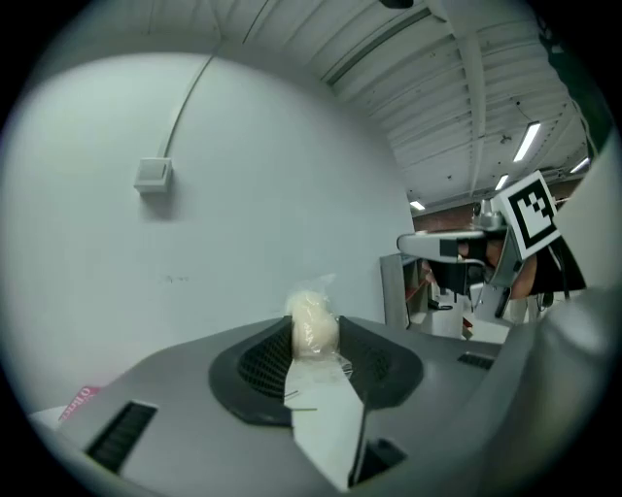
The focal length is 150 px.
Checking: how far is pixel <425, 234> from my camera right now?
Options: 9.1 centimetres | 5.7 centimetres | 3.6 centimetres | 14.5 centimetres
14.5 centimetres
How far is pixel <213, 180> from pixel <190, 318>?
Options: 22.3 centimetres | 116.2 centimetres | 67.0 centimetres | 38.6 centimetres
38.6 centimetres
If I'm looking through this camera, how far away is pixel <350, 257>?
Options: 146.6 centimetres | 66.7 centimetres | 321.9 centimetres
66.7 centimetres
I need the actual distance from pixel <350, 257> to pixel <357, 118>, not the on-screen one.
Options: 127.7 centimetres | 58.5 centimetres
127.7 centimetres
